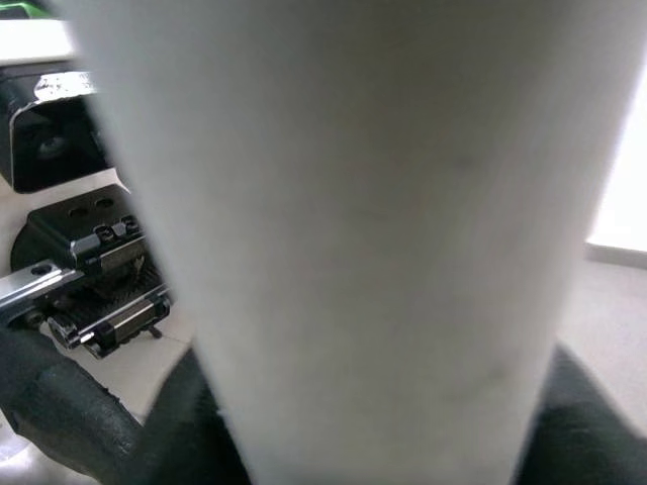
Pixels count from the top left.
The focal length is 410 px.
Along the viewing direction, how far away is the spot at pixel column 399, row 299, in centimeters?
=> About 5.7 centimeters
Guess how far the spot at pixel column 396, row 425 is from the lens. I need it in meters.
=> About 0.066 meters
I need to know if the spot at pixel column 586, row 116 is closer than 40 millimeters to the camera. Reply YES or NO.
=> NO
